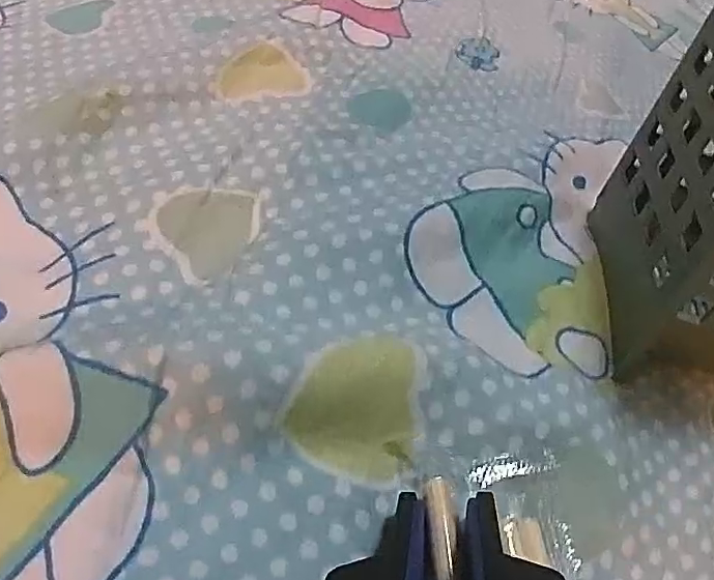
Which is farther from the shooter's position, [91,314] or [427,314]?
[427,314]

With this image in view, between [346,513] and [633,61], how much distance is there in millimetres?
279

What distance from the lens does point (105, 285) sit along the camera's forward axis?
0.446ft

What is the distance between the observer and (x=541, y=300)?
165 mm

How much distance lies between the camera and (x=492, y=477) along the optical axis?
0.128 meters

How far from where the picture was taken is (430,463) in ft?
0.417

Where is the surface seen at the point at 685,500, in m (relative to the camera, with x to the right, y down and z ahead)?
(0.080, 0.051, 0.136)

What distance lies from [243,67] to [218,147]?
43mm

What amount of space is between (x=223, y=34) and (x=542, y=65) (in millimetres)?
134

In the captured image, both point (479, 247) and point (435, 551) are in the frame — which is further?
point (479, 247)

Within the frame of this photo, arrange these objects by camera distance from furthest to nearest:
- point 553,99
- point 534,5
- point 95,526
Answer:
point 534,5, point 553,99, point 95,526

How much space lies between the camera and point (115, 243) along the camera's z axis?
0.471 ft

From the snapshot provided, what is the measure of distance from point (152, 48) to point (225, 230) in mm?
87

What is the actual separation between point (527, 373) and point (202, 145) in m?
0.105

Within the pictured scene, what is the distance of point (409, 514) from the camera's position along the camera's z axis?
0.113 m

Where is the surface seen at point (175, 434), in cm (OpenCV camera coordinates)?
(-3.6, 2.7, 11.8)

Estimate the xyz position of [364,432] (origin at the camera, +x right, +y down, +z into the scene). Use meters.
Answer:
(0.001, 0.029, 0.128)

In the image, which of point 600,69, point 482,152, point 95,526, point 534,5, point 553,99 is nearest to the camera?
point 95,526

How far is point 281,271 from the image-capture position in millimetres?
150

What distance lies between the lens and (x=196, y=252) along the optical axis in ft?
0.485

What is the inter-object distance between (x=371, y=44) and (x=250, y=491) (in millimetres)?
174

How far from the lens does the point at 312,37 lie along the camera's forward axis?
0.221 meters

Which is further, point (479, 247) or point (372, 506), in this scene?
point (479, 247)
